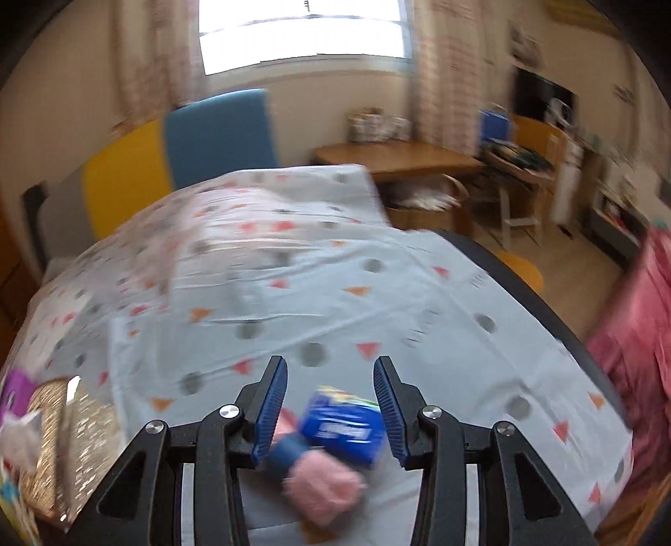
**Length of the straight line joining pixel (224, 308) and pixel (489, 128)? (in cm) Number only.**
163.0

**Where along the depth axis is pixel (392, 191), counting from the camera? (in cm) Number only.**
84.6

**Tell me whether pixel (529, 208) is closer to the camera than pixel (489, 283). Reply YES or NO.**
NO

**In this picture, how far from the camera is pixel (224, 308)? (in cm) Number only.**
33.3

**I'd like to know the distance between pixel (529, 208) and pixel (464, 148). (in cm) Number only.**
66.8

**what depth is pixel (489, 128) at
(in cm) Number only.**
106.2

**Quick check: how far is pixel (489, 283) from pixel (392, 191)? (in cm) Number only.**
62.9

